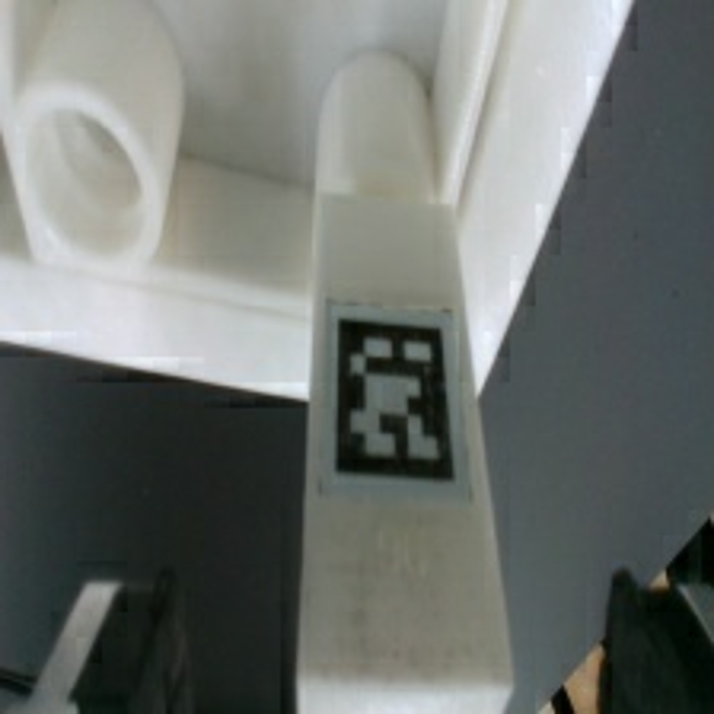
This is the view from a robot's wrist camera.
How far does point x=256, y=304 lie from the point of view of this shot in centimeters? A rough figure will do.
13 cm
What is the depth value of point x=390, y=422 in centimeters? A rough figure will do.
9 cm
How much is the distance from point x=240, y=553 to point x=55, y=403 in centimeters? A rough figure will do.
10 cm
which is deeper point x=55, y=403 or point x=511, y=530
point x=511, y=530
nearer the camera? point x=514, y=266 or point x=240, y=553
point x=514, y=266
How far does point x=282, y=211 lie from the point of view of this shot in centimeters? A rough figure will do.
14 cm
dist point x=514, y=266 to point x=390, y=422 in centimeters? A rough figure will do.
5 cm
